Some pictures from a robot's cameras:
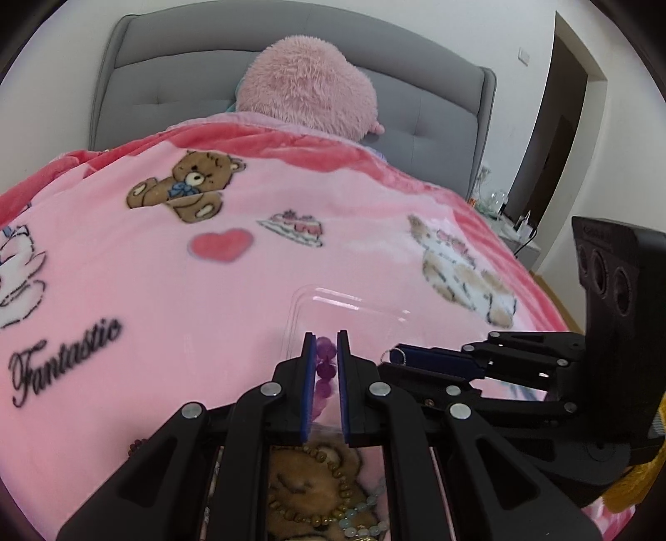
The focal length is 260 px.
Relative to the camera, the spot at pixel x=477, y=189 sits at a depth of 41.6 in.
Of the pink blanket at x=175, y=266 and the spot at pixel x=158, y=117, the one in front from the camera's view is the pink blanket at x=175, y=266.
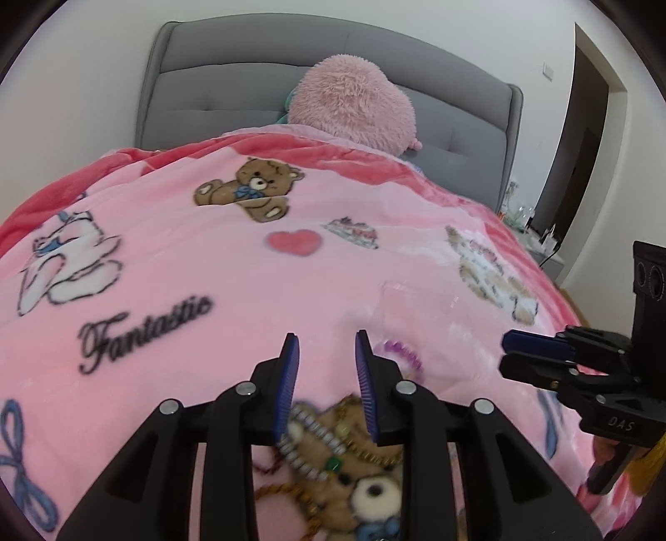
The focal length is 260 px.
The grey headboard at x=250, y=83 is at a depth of 25.6 in.
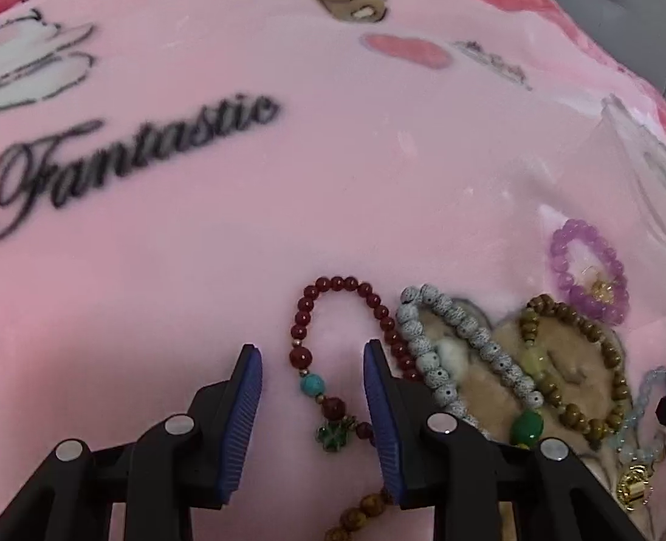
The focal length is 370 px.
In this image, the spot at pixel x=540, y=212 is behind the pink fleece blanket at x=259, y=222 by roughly 1.7 in.
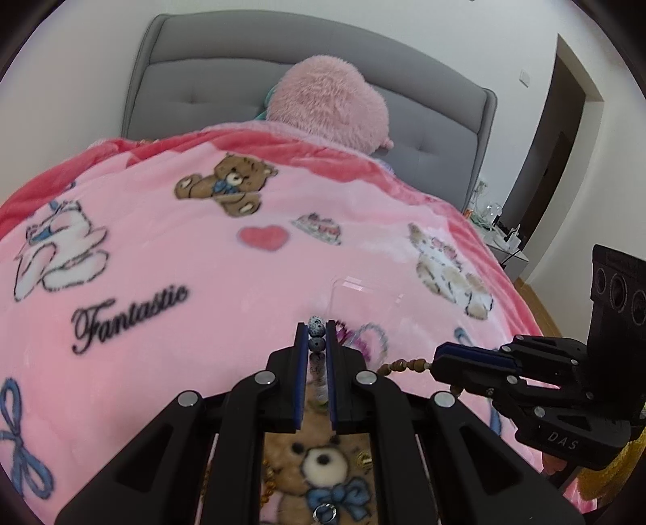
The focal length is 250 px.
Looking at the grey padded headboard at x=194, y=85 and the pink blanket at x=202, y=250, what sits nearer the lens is the pink blanket.
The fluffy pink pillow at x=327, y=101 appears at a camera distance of 23.8 in.
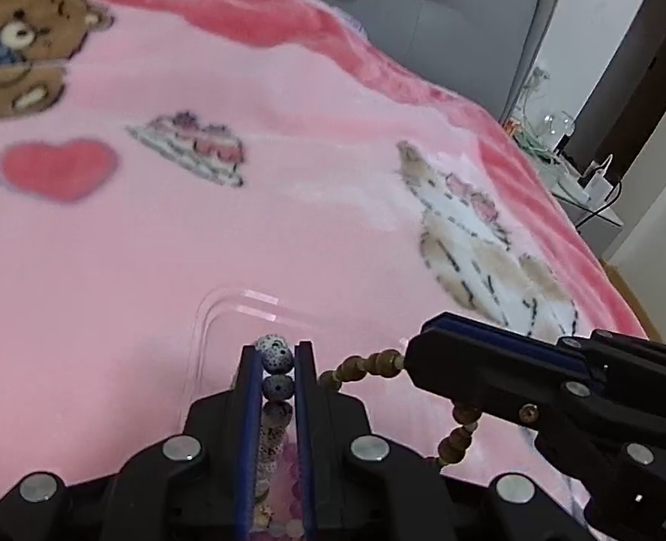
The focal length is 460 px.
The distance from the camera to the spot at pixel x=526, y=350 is 4.9 in.
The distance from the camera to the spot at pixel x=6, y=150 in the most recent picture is 9.1 in.
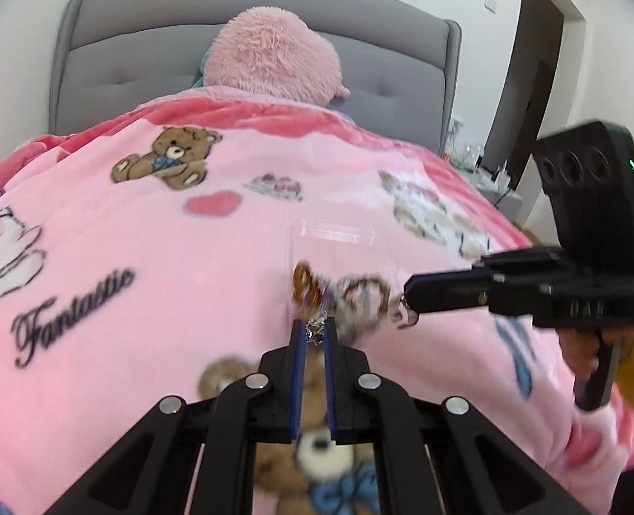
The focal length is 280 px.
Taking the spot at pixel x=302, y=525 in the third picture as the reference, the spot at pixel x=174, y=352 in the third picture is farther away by 0.9 in.
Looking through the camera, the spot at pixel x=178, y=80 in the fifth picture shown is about 14.9 in away.
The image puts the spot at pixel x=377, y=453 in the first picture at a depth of 6.4 in.
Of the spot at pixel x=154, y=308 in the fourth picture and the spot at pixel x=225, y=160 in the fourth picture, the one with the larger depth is the spot at pixel x=225, y=160 in the fourth picture.
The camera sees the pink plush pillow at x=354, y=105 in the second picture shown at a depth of 23.3 in.
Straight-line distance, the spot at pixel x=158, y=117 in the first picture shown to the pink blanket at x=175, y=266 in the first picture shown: 27.9 in.
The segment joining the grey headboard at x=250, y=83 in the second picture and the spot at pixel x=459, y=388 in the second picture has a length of 38.4 in.
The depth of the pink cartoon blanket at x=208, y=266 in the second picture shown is 11.1 in.
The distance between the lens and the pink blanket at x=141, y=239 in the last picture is 10.8 in.
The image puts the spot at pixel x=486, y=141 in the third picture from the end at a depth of 31.8 in.
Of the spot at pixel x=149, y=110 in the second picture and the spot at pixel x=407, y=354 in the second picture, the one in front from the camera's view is the spot at pixel x=407, y=354 in the second picture.
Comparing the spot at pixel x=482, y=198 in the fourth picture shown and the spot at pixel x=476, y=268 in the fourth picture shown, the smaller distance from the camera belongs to the spot at pixel x=476, y=268 in the fourth picture shown.
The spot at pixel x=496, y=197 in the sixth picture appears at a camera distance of 39.2 in.
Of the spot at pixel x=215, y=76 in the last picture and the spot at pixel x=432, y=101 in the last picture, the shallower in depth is the spot at pixel x=215, y=76 in the last picture.
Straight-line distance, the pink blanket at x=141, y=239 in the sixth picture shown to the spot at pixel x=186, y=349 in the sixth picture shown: 6.0 in.
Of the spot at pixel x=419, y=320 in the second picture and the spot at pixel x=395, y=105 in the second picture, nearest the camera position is the spot at pixel x=419, y=320 in the second picture.
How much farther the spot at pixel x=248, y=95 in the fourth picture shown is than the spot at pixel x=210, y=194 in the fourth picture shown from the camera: 9.2 in.
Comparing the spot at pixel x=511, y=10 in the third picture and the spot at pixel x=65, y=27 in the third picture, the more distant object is the spot at pixel x=511, y=10 in the third picture.
